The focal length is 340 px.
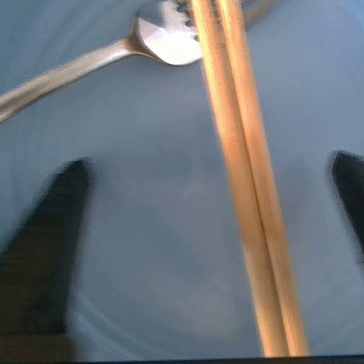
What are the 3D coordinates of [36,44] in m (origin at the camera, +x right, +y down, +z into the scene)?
(-0.051, -0.048, 0.116)

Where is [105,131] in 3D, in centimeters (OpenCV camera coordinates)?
(-3.0, -1.9, 12.8)

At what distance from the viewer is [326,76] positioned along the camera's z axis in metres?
0.137

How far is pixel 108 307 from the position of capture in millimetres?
126

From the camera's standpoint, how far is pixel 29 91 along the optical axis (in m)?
0.114

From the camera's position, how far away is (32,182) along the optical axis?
12.3 centimetres

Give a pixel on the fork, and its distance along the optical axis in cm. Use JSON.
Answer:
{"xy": [7, 105], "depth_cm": 11.0}

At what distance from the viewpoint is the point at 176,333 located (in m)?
0.129

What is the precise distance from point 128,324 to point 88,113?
81mm

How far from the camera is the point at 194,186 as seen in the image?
0.439ft

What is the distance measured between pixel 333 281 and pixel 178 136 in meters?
0.087

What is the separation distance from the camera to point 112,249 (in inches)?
5.11

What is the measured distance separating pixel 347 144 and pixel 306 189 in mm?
25

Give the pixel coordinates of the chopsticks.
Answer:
(248, 191)

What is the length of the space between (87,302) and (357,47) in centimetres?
14.6

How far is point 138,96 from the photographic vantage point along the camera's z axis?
0.129 m
